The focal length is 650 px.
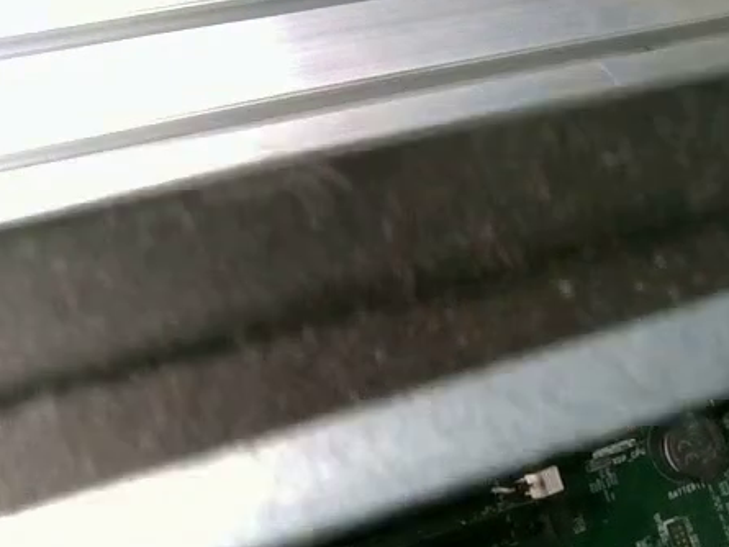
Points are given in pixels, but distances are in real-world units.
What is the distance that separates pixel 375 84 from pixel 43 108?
107 millimetres

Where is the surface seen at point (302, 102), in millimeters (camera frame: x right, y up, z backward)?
(-21, 57, -222)

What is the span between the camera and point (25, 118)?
20.5cm

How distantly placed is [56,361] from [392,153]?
0.019 meters

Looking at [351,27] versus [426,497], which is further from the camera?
[351,27]

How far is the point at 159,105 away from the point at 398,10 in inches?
3.56

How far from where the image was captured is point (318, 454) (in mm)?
31

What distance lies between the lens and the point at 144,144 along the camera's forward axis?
0.209m

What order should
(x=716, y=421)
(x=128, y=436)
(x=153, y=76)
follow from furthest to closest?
(x=153, y=76) → (x=716, y=421) → (x=128, y=436)

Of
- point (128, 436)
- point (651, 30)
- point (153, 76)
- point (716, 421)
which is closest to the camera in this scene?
point (128, 436)

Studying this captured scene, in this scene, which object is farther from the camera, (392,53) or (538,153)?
(392,53)

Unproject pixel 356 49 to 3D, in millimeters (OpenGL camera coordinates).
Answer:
(-3, 77, -230)

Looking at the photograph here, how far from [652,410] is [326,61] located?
21.0 cm

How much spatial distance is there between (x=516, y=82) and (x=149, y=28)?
127 millimetres

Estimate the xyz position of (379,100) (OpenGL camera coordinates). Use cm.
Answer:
(0.5, 5.8, -22.6)

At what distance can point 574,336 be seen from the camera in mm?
35

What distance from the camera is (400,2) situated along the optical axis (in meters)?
0.238

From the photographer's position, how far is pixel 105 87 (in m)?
0.212

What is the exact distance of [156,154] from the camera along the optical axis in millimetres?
209

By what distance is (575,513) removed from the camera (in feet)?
0.597

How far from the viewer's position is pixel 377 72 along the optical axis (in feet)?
0.751

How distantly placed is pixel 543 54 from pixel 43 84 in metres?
0.170

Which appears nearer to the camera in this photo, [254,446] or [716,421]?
[254,446]
